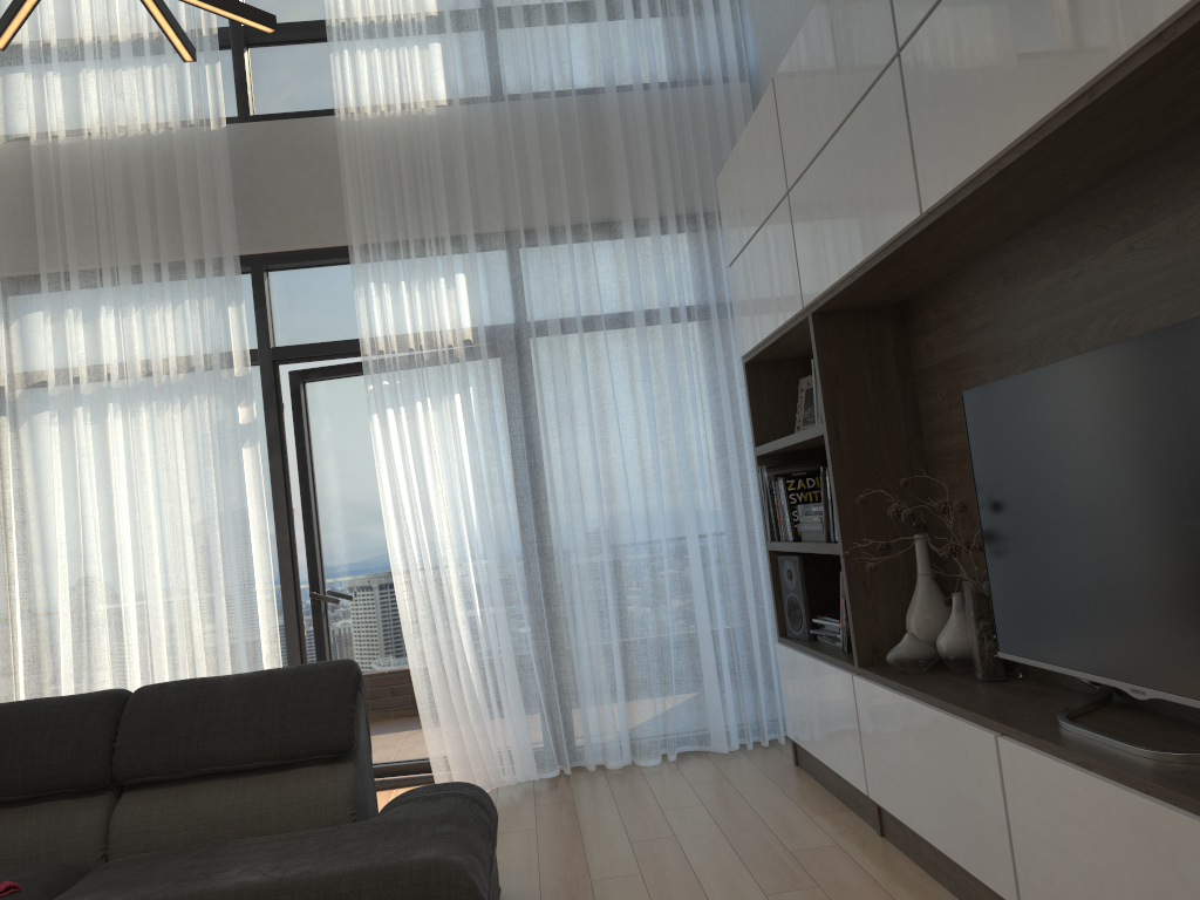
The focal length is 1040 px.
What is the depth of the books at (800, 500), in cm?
399.3
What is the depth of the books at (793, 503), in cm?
416.5
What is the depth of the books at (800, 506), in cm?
405.8
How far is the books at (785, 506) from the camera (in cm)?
425.7
